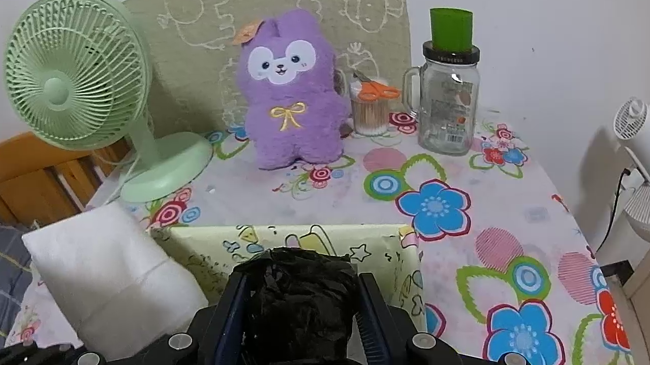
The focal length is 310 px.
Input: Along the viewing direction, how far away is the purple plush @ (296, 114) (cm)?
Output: 38.1 cm
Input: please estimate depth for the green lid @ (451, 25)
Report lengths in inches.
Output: 11.1 in
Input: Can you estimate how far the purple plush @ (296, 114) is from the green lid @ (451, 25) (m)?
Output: 0.221 m
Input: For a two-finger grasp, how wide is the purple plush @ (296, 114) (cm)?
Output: 11.6 cm
